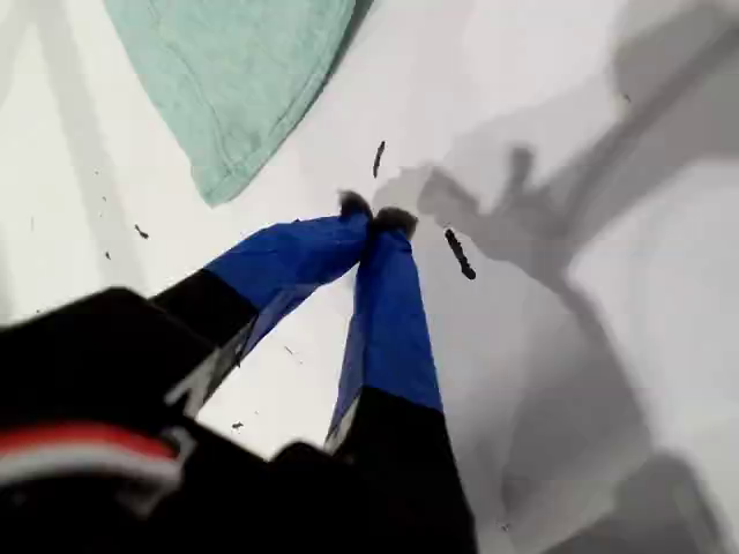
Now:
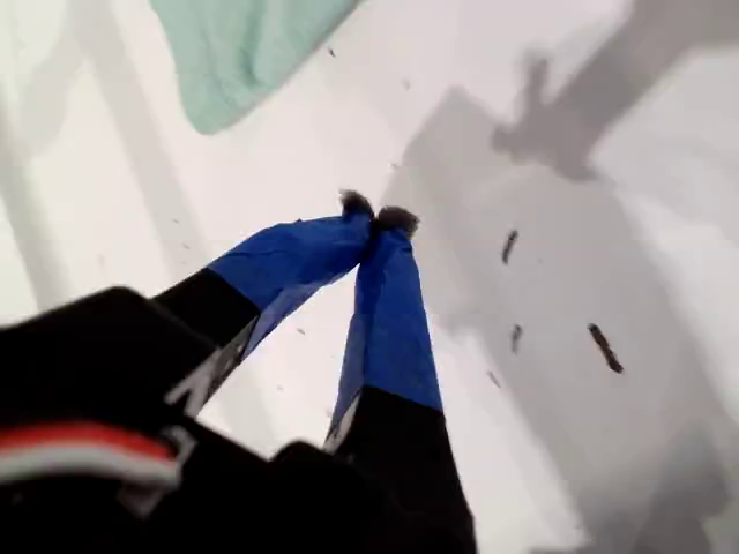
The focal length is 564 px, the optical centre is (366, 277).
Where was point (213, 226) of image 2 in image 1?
[120, 166]
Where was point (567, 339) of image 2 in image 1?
[425, 244]
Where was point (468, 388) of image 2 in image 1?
[339, 308]
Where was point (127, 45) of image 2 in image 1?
out of view
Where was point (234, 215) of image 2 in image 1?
[139, 151]
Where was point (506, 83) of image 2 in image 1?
out of view
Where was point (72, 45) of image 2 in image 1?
out of view
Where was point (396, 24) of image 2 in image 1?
out of view
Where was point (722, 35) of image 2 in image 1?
out of view
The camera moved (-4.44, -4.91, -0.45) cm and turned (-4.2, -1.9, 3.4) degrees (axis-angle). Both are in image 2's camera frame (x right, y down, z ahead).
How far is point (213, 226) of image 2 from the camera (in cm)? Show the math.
In image 1: (120, 166)
Lens distortion: small
Without the rotation = (120, 166) rotated by (4.2, 1.9, -3.4) degrees = (131, 139)
Disparity in y = 139 - 226 = -87 px
Pixels from centre = 139 - 277 = -138 px
Depth = (focal length * move down - pixels from centre * move ahead) / disparity = (564 * (-4.91) - (-138) * (-0.45)) / (-87) = (-2769.24 - 62.1) / (-87) = -2831.34 / (-87) = 32.5 cm
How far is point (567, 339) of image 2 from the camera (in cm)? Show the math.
In image 1: (425, 244)
Lens distortion: small
Without the rotation = (425, 244) rotated by (4.2, 1.9, -3.4) degrees = (441, 198)
Disparity in y = 198 - 339 = -141 px
Pixels from centre = 198 - 277 = -79 px
Depth = (focal length * move down - pixels from centre * move ahead) / disparity = (564 * (-4.91) - (-79) * (-0.45)) / (-141) = (-2769.24 - 35.55) / (-141) = -2804.79 / (-141) = 19.9 cm
